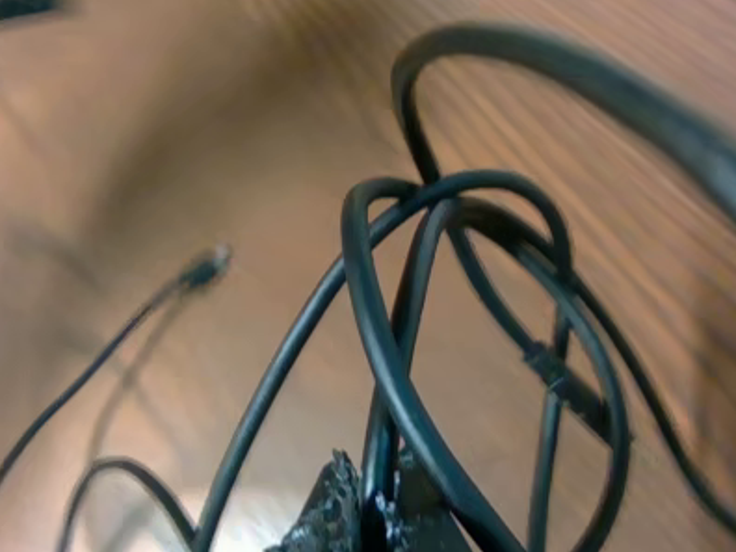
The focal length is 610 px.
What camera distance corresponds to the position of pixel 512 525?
0.24 m

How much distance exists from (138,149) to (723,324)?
1.154 feet

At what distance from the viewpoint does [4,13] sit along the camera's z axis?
0.861ft

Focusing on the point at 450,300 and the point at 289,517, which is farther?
the point at 450,300

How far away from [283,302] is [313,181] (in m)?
0.08

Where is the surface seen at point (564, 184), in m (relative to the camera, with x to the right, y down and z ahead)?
(0.099, -0.046, 0.309)

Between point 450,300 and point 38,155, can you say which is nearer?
point 450,300

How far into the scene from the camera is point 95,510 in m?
0.28

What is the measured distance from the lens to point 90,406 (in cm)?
31.5

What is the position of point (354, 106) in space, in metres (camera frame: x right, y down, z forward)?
(-0.009, -0.103, 0.370)

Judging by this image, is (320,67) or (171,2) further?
(171,2)

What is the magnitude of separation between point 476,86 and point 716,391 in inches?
8.11

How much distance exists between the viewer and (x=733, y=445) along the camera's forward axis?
0.23m

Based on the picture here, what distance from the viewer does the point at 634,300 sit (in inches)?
10.69

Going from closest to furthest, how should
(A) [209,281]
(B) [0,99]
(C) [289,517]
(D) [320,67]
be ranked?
(C) [289,517] → (A) [209,281] → (D) [320,67] → (B) [0,99]

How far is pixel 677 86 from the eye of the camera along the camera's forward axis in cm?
32.1

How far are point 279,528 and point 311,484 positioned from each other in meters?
0.02

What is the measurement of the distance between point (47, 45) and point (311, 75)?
0.25m

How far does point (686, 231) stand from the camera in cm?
28.1

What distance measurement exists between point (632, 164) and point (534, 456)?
15.5 cm

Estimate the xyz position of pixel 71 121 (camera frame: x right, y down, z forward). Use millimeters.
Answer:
(-214, -111, 432)

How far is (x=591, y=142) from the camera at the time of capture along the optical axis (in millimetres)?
317

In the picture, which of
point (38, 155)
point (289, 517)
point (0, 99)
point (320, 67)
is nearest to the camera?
point (289, 517)
